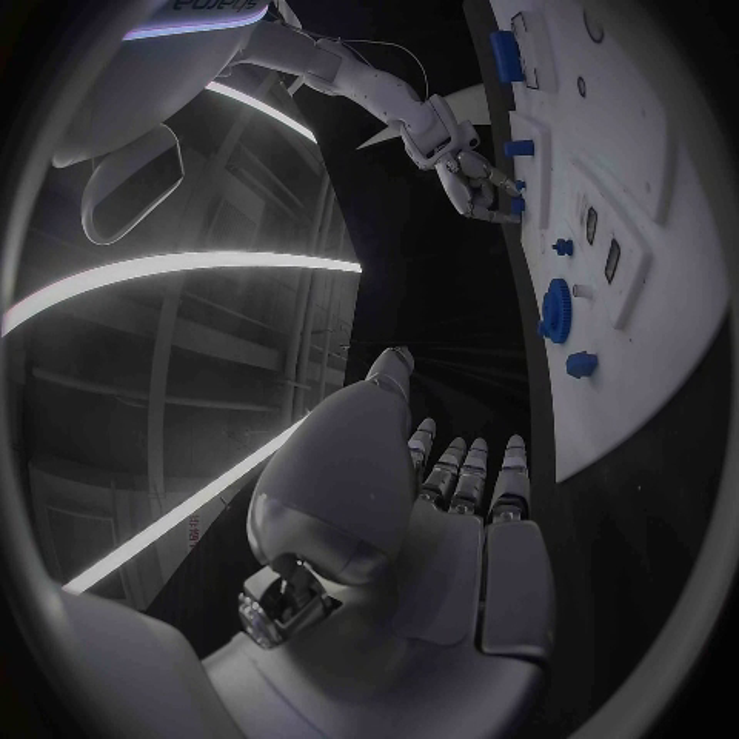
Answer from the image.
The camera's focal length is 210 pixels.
Operator: Less than 0.9 m between the lens and the surface at (211, 313)? Return a boolean.
Robot: False
Operator: Okay, the surface at (287, 154) versus the surface at (359, 362): which one's closer to the camera?
Robot: The surface at (359, 362).
Operator: What is the distance between the camera and the surface at (274, 354)? Round it.
Robot: 2.1 m.
Operator: The surface at (538, 514) or the surface at (308, 154), farther from camera?
Robot: The surface at (308, 154).
Operator: Where along the depth axis is the surface at (262, 459), counting from the camera? Round it.
Robot: 1.3 m.
Operator: How much distance lies between the surface at (308, 154) and the surface at (262, 459), point to point? Round it.
Robot: 3.2 m.
Operator: How far is the surface at (538, 514) located from the surface at (274, 354)? Round it.
Robot: 2.3 m.
